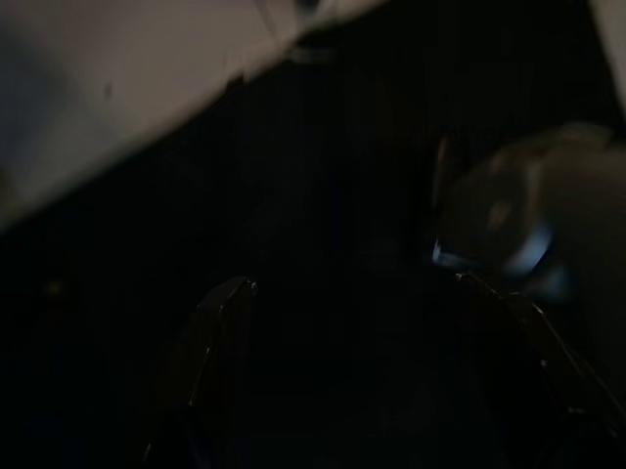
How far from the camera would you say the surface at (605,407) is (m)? The z-distance from the camera to the surface at (605,407) is 0.064 m.
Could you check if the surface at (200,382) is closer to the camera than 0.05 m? no
